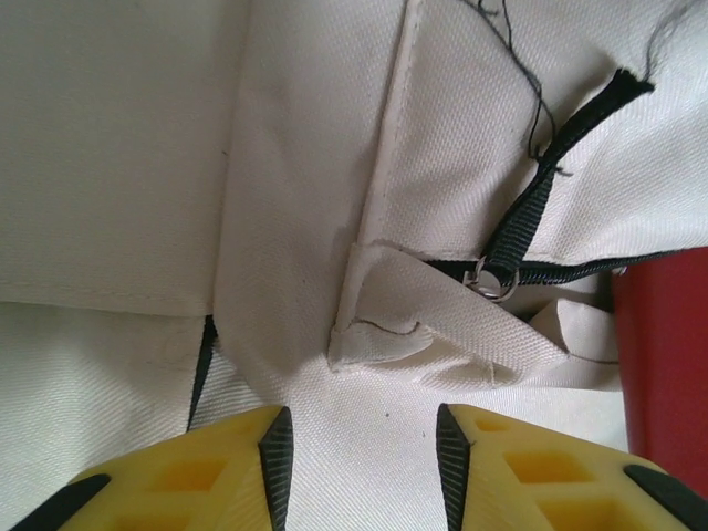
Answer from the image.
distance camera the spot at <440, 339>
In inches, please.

3.9 inches.

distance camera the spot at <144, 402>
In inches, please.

3.9 inches.

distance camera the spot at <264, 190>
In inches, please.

3.7 inches.

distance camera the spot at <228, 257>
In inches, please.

3.9 inches.

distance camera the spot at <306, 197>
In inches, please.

3.7 inches.

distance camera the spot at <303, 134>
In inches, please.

3.5 inches.

